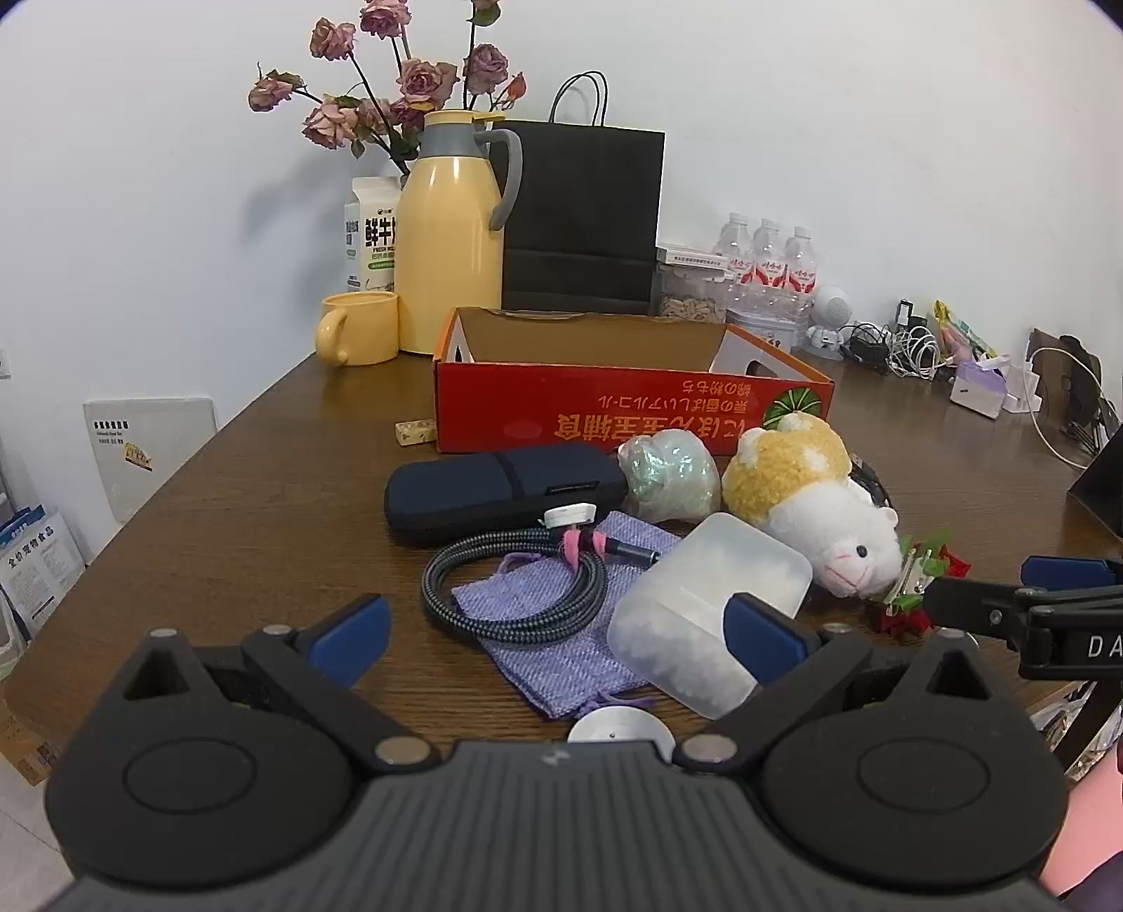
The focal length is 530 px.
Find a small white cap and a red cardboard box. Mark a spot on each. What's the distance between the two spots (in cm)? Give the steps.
Small white cap: pixel (579, 514), depth ≈ 27.5 cm
Red cardboard box: pixel (516, 378), depth ≈ 36.3 cm
Difference in the image plane ≈ 9.6 cm
Depth difference = 36.3 - 27.5 = 8.8 cm
Straight-line distance = √(difference in the image plane² + depth difference²) = √(9.6² + 8.8²) = 13.0 cm
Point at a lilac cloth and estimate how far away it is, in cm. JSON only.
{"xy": [570, 673], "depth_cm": 20.2}
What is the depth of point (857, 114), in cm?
69.9
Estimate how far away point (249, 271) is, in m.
0.79
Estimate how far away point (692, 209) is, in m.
0.80
